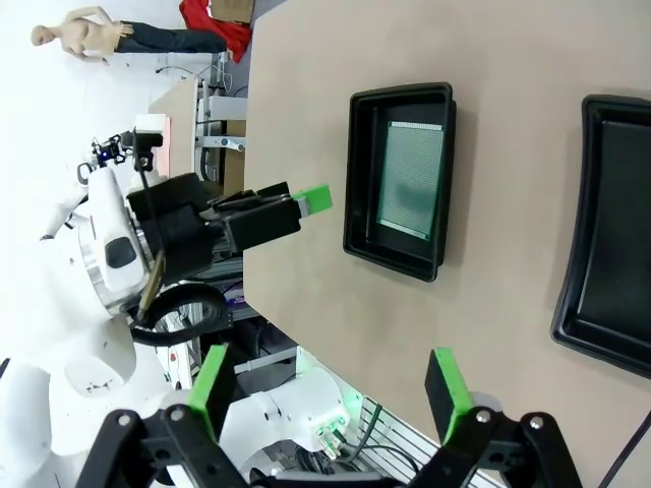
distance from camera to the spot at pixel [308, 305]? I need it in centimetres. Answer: 56.9
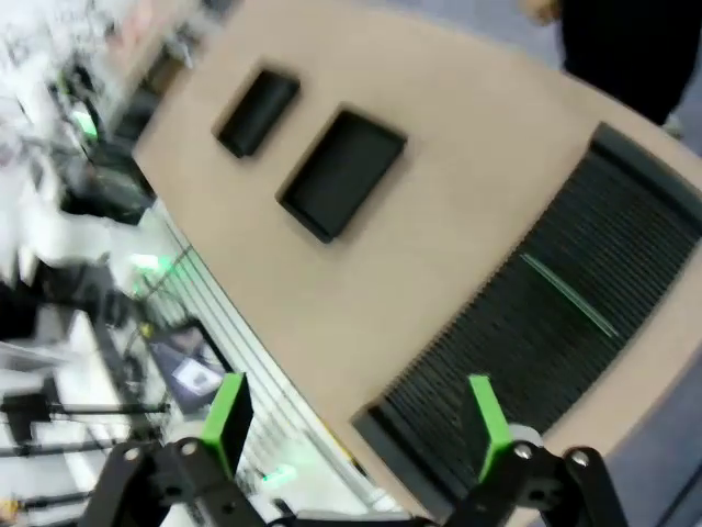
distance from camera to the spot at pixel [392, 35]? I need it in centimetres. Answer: 58.9
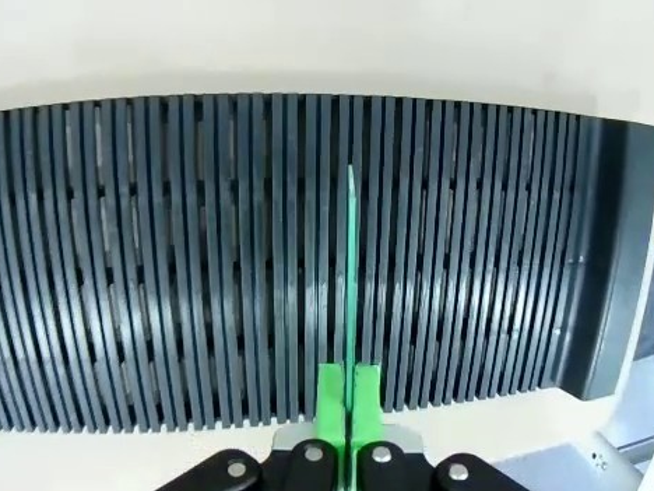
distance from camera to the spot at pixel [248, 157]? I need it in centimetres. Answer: 23.1
